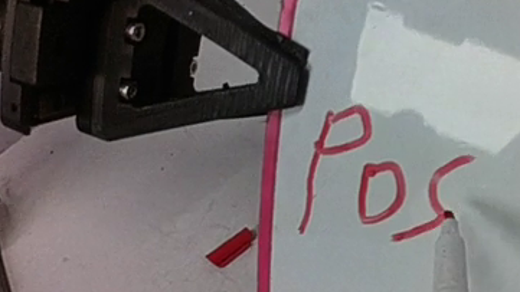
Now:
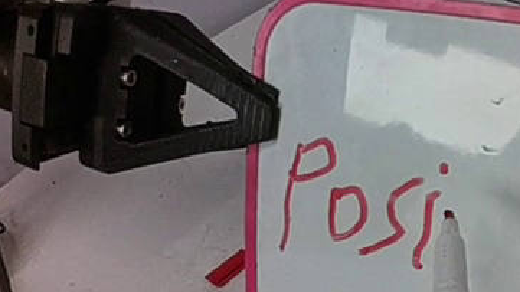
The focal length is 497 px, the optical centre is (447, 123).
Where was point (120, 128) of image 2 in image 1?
[123, 89]
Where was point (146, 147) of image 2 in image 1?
[152, 111]
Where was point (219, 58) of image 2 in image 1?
[240, 12]
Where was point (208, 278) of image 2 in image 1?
[209, 257]
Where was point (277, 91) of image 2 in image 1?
[306, 50]
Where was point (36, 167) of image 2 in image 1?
[27, 131]
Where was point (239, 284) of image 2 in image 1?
[243, 265]
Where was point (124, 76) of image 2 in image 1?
[131, 30]
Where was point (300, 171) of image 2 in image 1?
[328, 143]
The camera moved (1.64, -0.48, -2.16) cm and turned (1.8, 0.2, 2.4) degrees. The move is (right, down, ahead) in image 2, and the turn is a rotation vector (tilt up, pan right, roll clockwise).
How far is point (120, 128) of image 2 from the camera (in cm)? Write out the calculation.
Same point in image 1: (123, 89)
Lens distortion: too large to triangulate
Depth by eye ≈ 16.8 cm
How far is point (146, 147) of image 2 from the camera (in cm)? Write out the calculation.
Same point in image 1: (152, 111)
Lens distortion: too large to triangulate
Depth by eye ≈ 17.0 cm
